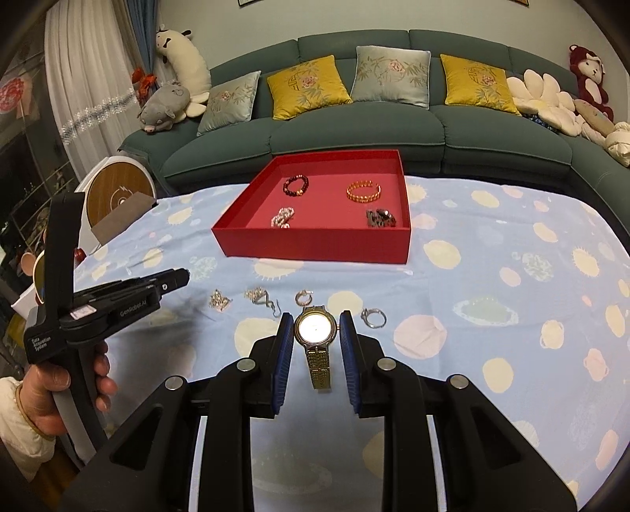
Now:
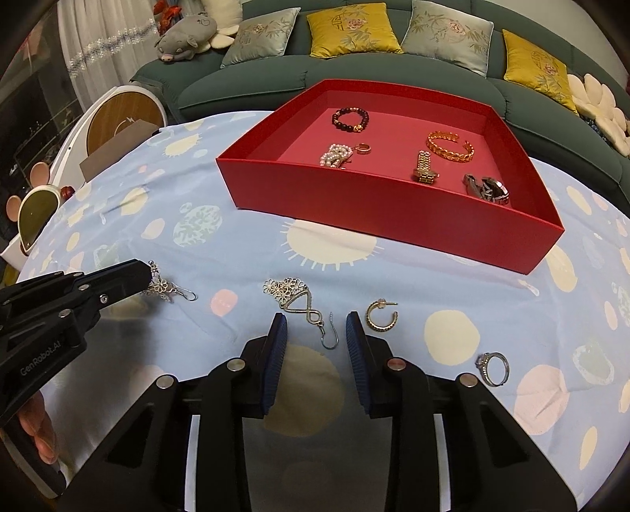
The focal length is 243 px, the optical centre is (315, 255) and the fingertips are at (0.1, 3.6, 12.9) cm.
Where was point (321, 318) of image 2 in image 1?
[273, 304]
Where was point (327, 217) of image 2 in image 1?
[277, 254]
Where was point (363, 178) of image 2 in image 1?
[297, 230]
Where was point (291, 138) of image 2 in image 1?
[256, 206]
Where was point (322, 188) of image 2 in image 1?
[273, 239]
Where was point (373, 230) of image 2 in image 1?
[301, 257]
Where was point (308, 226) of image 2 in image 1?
[266, 260]
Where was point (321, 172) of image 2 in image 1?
[272, 230]
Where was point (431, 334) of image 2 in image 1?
[331, 304]
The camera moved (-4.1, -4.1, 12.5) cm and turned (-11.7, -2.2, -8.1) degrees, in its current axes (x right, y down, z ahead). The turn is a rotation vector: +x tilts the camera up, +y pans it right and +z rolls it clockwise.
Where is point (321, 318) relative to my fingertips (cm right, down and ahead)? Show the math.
In image 1: (273, 304)
Lens distortion: small
Corrected for the turn = (273, 304) rotated by (11.7, 2.2, 8.1) degrees = (280, 248)
Shift in y = 248 - 318 = -70 px
Pixels from centre = 248 - 255 = -7 px
Depth = (focal length * move down - pixels from centre * move ahead) / shift = (243 * (-4.1) - (-7) * 12.5) / (-70) = (-996.3 - (-87.5)) / (-70) = -908.8 / (-70) = 13.0 cm
Right of the camera: about 0.4 cm
Down from the camera: about 3.5 cm
Offset = (right, down, depth) - fingertips = (0.4, 3.5, 13.0) - (0.1, 3.6, 12.9) = (0.3, -0.1, 0.1) cm
Between the fingers? yes
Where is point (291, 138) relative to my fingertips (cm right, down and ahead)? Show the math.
In image 1: (256, 206)
Lens distortion: too large to triangulate
Estimated depth: about 24.6 cm
Right of the camera: about -2.6 cm
Down from the camera: about -13.0 cm
Offset = (right, down, depth) - fingertips = (-2.6, -13.0, 24.6) - (0.1, 3.6, 12.9) = (-2.7, -16.6, 11.7) cm
Between the fingers? no
